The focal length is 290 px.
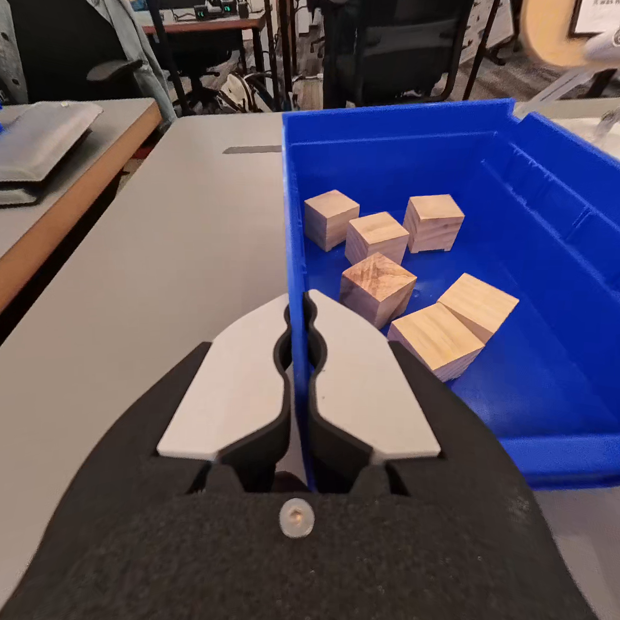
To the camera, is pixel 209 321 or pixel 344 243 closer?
pixel 209 321

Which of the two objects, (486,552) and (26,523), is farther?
(26,523)

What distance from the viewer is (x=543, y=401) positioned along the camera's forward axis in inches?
7.63

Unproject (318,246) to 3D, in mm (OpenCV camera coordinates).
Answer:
(8, -64, 297)

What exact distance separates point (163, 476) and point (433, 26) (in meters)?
1.75

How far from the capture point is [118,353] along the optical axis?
0.741 ft

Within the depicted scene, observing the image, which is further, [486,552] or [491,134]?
[491,134]

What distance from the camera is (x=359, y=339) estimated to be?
97 millimetres

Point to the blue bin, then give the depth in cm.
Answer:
[386, 127], 27.9 cm

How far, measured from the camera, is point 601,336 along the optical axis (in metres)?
0.19

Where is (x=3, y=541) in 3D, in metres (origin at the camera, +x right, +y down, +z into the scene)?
(-0.167, 0.126, 0.149)

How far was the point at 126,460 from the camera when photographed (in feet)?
0.20

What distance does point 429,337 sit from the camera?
0.18 m

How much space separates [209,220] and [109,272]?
0.12 meters

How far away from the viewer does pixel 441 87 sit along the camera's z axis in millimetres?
2852

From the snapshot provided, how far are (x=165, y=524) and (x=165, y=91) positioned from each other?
1543 mm

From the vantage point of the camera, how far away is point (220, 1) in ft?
6.44

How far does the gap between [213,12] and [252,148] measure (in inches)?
81.97
